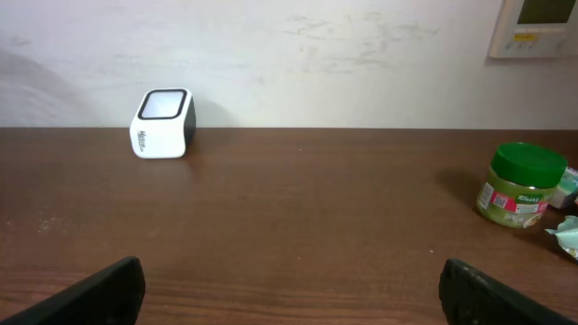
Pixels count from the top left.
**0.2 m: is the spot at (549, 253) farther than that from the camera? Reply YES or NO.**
YES

